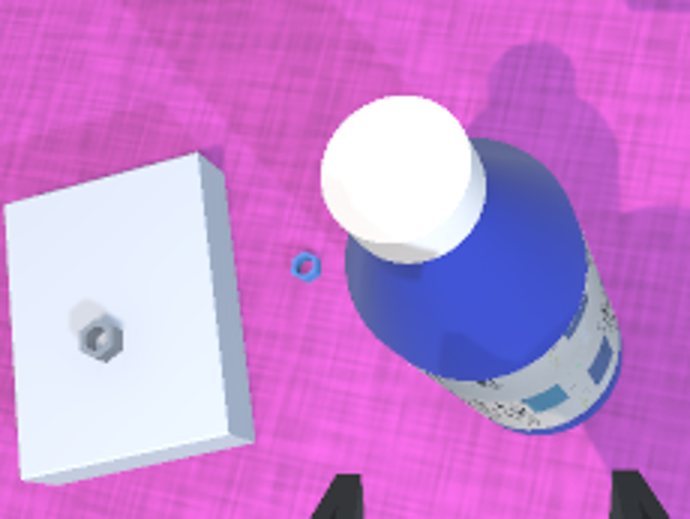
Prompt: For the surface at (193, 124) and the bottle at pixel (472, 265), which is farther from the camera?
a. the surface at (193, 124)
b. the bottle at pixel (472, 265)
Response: a

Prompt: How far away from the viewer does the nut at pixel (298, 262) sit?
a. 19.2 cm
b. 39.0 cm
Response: b

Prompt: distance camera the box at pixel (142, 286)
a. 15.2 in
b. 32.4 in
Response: a

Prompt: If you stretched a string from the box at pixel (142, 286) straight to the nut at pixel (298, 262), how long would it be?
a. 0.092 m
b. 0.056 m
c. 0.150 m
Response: b

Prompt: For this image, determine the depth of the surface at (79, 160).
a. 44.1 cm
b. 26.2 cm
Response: a

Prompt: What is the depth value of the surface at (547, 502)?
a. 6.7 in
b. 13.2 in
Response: b

